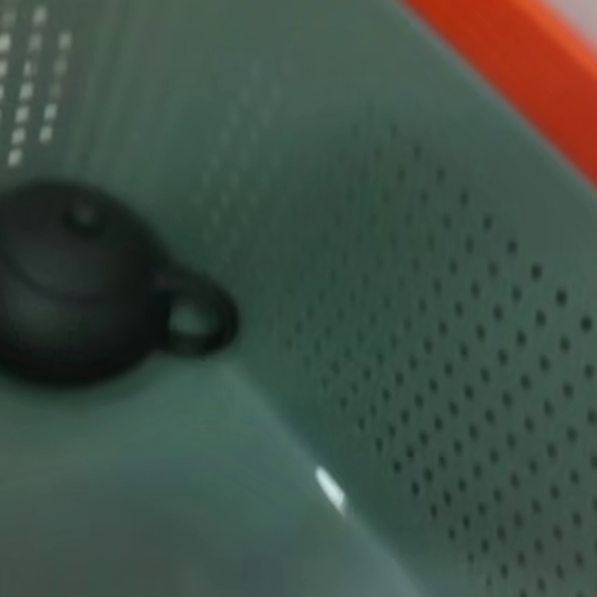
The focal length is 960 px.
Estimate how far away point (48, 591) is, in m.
0.307
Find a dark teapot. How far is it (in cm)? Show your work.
Pixel: (58, 285)
Endpoints: (71, 183), (94, 379)
Apparent size = √((94 - 71)² + (379 - 183)²) = 197 px
Physical size ≈ 7.0 cm
Distance from the camera = focal length × physical size / apparent size = 960 × 7.0 / 197 = 34.1 cm
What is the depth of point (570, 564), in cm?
30.8
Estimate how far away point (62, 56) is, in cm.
33.6
